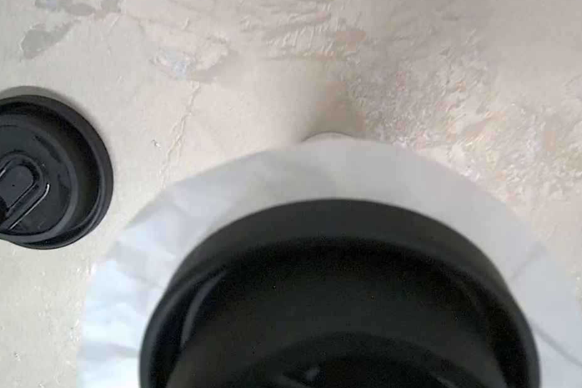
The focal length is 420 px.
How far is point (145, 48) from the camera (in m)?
0.25
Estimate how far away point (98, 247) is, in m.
0.28
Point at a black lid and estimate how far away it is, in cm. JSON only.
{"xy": [31, 167], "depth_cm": 24.7}
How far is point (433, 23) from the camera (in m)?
0.25
